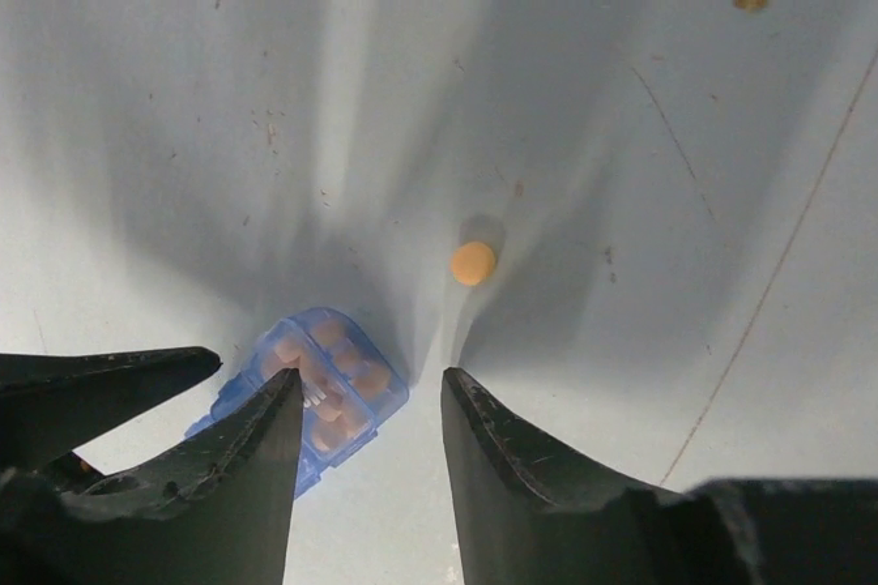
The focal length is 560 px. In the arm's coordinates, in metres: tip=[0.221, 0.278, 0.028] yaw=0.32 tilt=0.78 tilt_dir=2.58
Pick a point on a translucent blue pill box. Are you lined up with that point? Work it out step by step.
Translucent blue pill box: at (356, 391)
Where the gripper would land if it went straight down: (401, 361)
Gap right in the image ≈ -0.006 m
Gap up in the image ≈ -0.005 m
Image right, in the arm's axes = (cos(yaw), sin(yaw)) = (cos(0.32), sin(0.32)) = (0.949, 0.315)
Image up, in the arm's axes = (-sin(yaw), cos(yaw)) = (-0.315, 0.949)
Move = gap right × image right + gap up × image up = -0.006 × (0.949, 0.315) + (-0.005) × (-0.315, 0.949) = (-0.004, -0.007) m
Goal = tip + move = (0.221, 0.278) + (-0.004, -0.007) = (0.217, 0.271) m
Distance to move = √((-0.004)² + (-0.007)²) = 0.008 m
Lined up (within 0.02 m)? 0.008 < 0.02, so yes
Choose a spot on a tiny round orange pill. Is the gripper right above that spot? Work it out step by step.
Tiny round orange pill: at (474, 257)
Where the gripper would land if it went straight down: (401, 361)
Gap right in the image ≈ 0.023 m
Gap up in the image ≈ 0.034 m
Image right, in the arm's axes = (cos(yaw), sin(yaw)) = (cos(0.32), sin(0.32)) = (0.949, 0.315)
Image up, in the arm's axes = (-sin(yaw), cos(yaw)) = (-0.315, 0.949)
Move = gap right × image right + gap up × image up = 0.023 × (0.949, 0.315) + 0.034 × (-0.315, 0.949) = (0.011, 0.040) m
Goal = tip + move = (0.221, 0.278) + (0.011, 0.040) = (0.232, 0.318) m
Distance to move = √(0.011² + 0.040²) = 0.041 m
Lined up (within 0.02 m)? 0.041 ≥ 0.02, so no
